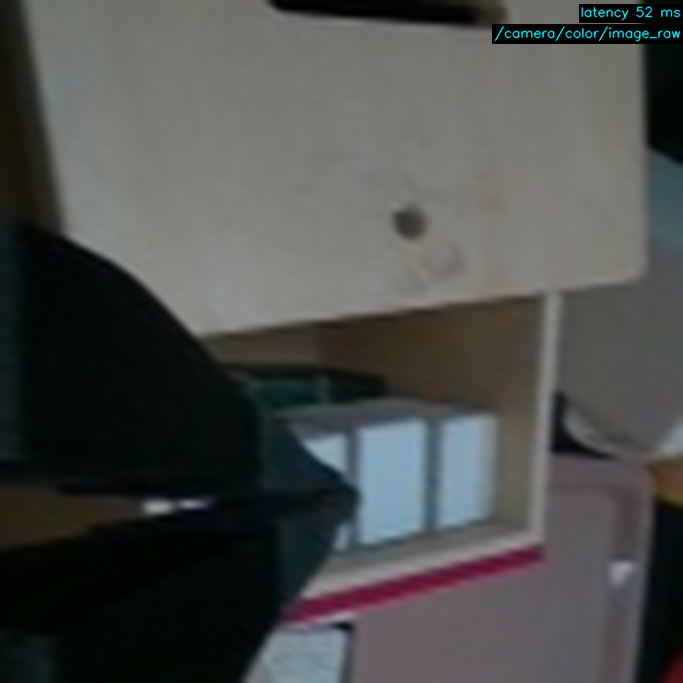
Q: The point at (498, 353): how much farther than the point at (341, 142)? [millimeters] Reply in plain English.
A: 75 mm more distance.
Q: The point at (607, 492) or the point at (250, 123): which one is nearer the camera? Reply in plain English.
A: The point at (250, 123) is the nearer one.
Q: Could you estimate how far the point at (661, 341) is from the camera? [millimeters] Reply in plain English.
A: About 373 mm.
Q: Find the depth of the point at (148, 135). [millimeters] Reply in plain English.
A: About 231 mm from the camera.
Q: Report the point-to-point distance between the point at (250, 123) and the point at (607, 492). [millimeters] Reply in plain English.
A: 310 mm or so.
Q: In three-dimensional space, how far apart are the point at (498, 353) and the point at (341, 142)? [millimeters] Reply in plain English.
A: approx 102 mm
